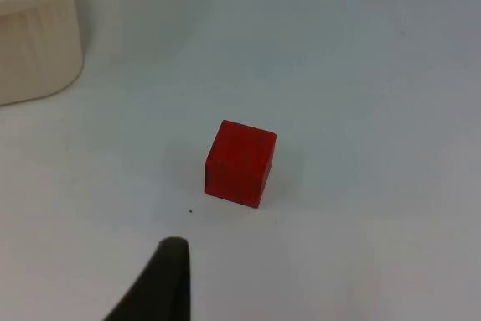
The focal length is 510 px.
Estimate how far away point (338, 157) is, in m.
0.48
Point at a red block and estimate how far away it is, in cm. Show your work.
Position in the image: (240, 162)
Edges: (228, 199), (249, 125)
Size in the image = sqrt((249 - 228)**2 + (199 - 125)**2) = 77 px
True size ~ 6.6 cm
Distance = focal length * true size / size in the image = 510 * 6.6 / 77 = 43.7 cm
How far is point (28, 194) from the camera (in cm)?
44.8
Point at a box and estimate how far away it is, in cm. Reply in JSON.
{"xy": [3, 44], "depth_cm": 45.4}
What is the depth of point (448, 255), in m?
0.41
